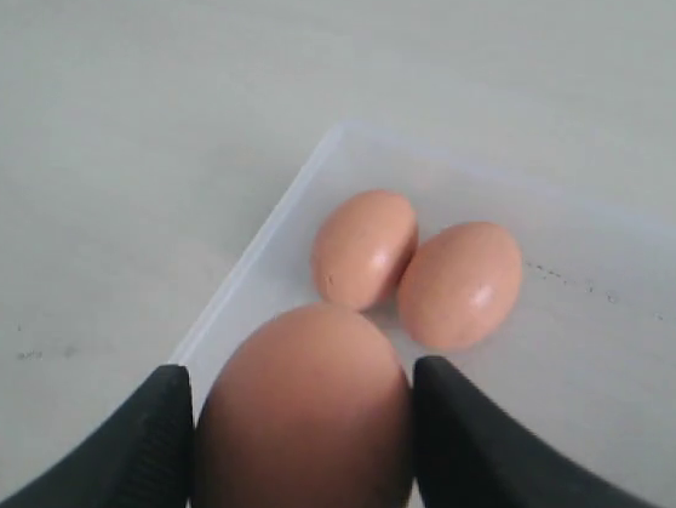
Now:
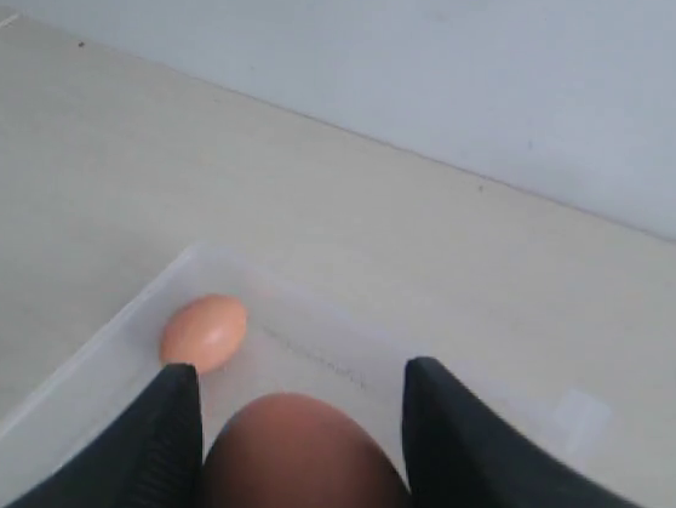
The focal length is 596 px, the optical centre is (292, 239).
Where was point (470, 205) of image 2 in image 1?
[657, 1]
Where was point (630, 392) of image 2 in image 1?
out of view
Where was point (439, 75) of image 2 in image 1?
out of view
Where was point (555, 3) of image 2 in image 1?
out of view
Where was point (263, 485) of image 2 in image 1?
moved
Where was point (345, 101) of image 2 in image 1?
out of view
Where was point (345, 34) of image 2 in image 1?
out of view
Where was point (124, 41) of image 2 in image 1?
out of view
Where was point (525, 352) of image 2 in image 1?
out of view
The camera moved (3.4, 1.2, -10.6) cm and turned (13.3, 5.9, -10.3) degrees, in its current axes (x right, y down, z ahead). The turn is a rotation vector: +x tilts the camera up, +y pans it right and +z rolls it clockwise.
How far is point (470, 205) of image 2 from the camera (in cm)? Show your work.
Match in image 1: (657, 1)
Lens distortion: small
With the camera's turn undone = (657, 1) rotated by (-13.3, -5.9, 10.3) degrees = (583, 214)
Disparity in x = 583 - 470 = 113 px
Pixels from centre = 583 - 292 = 291 px
Depth = (focal length * move right - pixels from centre * move ahead) / disparity = (596 * 3.4 - 291 * (-10.6)) / 113 = (2026.4 - (-3084.6)) / 113 = 5111 / 113 = 45.2 cm
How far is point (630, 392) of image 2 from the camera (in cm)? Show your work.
Match in image 1: out of view, so can't triangulate
Depth ~ 34.8 cm
